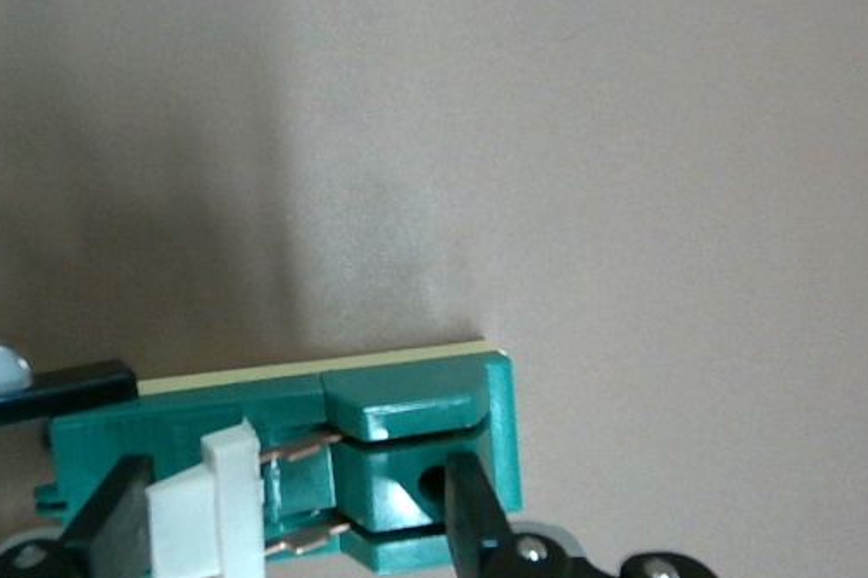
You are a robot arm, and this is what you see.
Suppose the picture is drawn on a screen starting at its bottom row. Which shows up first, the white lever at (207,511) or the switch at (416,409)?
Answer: the white lever
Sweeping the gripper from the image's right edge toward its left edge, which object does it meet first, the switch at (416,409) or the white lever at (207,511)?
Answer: the switch
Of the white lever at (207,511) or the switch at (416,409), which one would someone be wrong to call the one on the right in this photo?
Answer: the white lever
